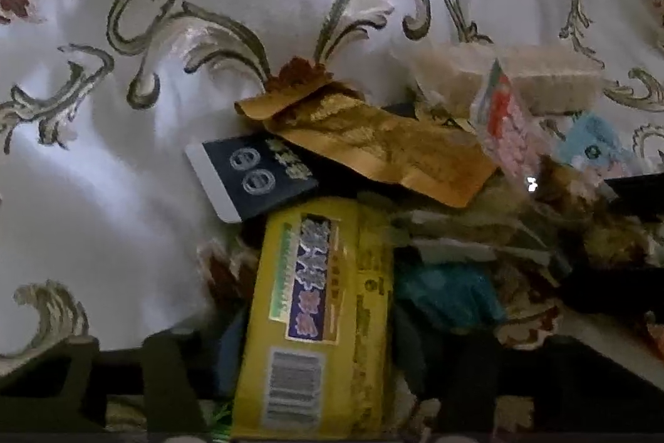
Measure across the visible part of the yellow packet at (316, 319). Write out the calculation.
Real size: about 4.3 cm
Endpoints: (250, 315), (386, 325)
Size in pixels = sqrt((386 - 250)^2 + (325 - 315)^2) = 136 px
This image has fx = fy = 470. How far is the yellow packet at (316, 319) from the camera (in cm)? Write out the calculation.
Depth = focal length * real size / size in pixels = 470 * 4.3 / 136 = 14.9 cm
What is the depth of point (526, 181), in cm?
15.5
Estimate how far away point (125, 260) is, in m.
0.148
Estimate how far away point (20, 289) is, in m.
0.130
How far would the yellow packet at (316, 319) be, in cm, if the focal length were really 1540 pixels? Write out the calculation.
Depth = focal length * real size / size in pixels = 1540 * 4.3 / 136 = 48.7 cm
